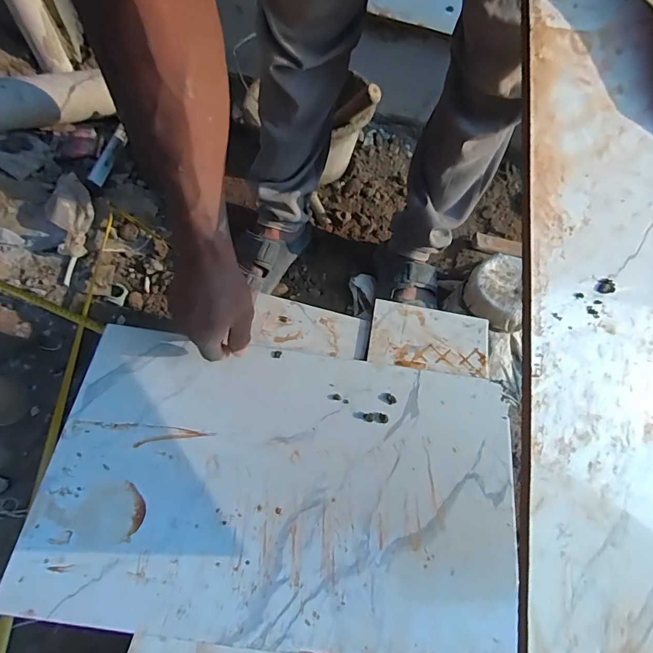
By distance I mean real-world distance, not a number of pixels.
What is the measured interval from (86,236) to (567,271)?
0.81 metres

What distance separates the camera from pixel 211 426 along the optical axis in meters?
0.46

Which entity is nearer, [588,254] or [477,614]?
[588,254]

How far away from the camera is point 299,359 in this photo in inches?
19.79

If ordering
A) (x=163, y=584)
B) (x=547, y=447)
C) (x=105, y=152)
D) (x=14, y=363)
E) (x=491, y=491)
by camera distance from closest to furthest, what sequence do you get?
(x=547, y=447), (x=163, y=584), (x=491, y=491), (x=14, y=363), (x=105, y=152)

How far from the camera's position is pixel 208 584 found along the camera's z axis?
15.44 inches

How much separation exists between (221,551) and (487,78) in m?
0.58

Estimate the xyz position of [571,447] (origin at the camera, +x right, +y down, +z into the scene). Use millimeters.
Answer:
(157, 78, 258)

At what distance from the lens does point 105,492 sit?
425 mm

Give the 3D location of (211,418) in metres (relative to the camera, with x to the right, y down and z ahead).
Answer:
(-0.129, 0.105, 0.467)

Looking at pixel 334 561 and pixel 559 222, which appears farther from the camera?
pixel 334 561

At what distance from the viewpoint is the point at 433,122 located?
0.61 m

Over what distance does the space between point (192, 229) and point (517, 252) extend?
72.1cm

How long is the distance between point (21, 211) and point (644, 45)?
97.0cm

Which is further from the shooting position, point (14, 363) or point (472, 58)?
point (14, 363)

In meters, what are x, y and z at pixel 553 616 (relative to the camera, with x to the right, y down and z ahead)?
(0.139, 0.178, 0.243)

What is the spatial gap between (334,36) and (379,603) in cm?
64.1

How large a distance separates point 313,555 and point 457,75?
0.58 metres

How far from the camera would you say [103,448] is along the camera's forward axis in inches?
17.48

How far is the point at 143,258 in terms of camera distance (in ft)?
2.60

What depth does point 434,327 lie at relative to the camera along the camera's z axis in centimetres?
54.3

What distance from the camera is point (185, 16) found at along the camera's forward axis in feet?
0.97

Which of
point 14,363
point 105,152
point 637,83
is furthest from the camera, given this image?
point 105,152
